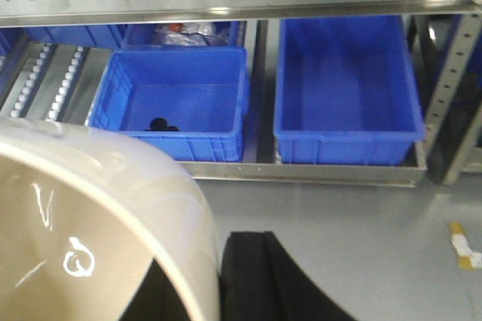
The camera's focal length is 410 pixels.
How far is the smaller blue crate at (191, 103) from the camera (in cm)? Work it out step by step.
Physical size ≈ 43.4 cm
Endpoints: (96, 103), (244, 104)
Apparent size = sqrt((244 - 96)^2 + (104 - 103)^2) = 148 px
Distance from the camera = focal length * physical size / apparent size = 410 * 43.4 / 148 = 120.2 cm
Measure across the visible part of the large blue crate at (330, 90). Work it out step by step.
Physical size ≈ 33.6 cm
Endpoints: (277, 90), (415, 90)
Apparent size = 415 - 277 = 138 px
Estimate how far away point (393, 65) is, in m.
1.162
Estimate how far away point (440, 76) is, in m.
0.953
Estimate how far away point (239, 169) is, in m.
1.185
